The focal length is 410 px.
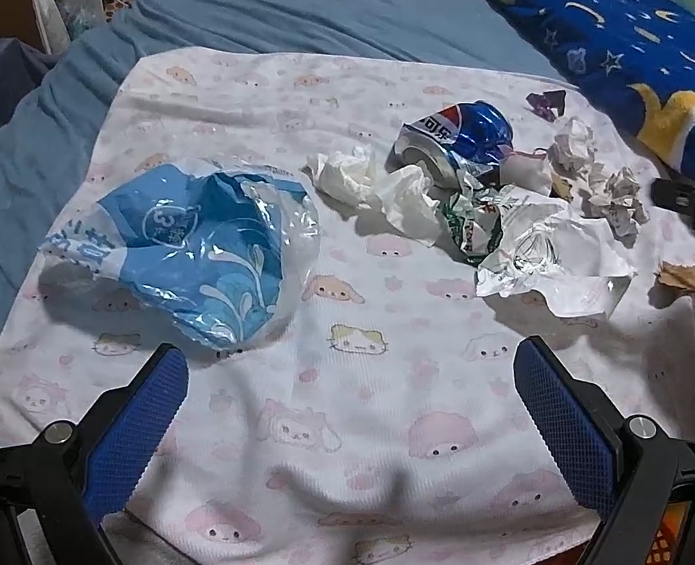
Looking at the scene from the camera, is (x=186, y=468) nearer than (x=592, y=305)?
Yes

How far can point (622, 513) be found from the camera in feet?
0.156

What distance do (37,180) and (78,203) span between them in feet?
0.258

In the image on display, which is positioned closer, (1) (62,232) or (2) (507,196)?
(1) (62,232)

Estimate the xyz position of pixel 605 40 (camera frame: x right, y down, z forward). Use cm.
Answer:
(39.6, -35.2, 44.3)

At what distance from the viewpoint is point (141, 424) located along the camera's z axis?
8.4 cm

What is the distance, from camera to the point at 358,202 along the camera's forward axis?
310 mm

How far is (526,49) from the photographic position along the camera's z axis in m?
0.577

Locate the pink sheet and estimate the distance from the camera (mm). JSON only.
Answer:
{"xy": [321, 446], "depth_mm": 179}

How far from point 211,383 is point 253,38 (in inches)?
19.50

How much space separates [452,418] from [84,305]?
240 millimetres

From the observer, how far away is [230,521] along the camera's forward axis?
163 millimetres

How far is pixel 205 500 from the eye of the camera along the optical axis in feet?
0.543

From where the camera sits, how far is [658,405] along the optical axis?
0.187 m

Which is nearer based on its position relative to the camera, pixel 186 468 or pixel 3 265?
pixel 186 468

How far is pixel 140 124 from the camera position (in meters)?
0.345

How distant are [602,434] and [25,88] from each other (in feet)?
3.964

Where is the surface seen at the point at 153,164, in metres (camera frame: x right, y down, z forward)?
(-0.174, -0.102, 0.323)
